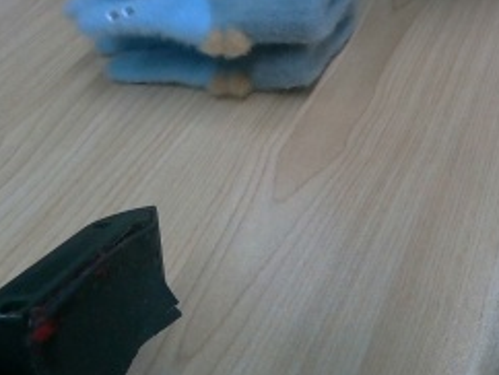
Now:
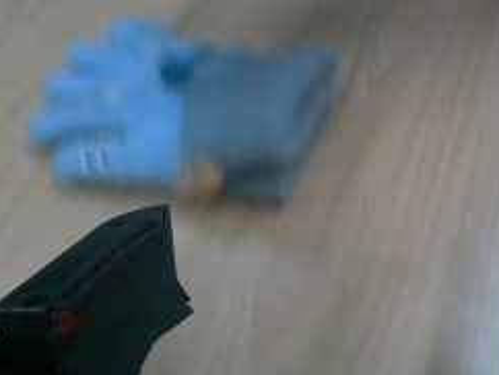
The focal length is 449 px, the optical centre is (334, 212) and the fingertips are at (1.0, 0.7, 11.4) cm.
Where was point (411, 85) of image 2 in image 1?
[431, 7]
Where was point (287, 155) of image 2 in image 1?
[317, 34]
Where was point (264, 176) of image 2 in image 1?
[292, 55]
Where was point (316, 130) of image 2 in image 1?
[344, 23]
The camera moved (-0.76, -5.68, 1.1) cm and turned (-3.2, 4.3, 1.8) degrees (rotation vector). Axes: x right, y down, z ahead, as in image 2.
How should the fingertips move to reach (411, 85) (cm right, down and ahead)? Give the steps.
Match in image 1: (431, 7)
Lens distortion: small
Without the rotation = (431, 7) rotated by (3.2, -4.3, -1.8) degrees = (391, -24)
Shift in y = -24 - 85 = -109 px
Pixels from centre = -24 - 212 = -236 px
Depth = (focal length · move down - pixels from centre · move ahead) / shift = (449 · (-5.68) - (-236) · 1.1) / (-109) = (-2550.32 - (-259.6)) / (-109) = -2290.72 / (-109) = 21.0 cm
Right of the camera = (x - centre x) · depth / focal length = (411 - 334) · 21.0 / 449 = 3.6 cm
Down from the camera = (y - centre y) · depth / focal length = (85 - 212) · 21.0 / 449 = -5.9 cm
Offset = (right, down, depth) - fingertips = (3.6, -5.9, 21.0) - (1.0, 0.7, 11.4) = (2.6, -6.6, 9.6) cm
Between the fingers? no
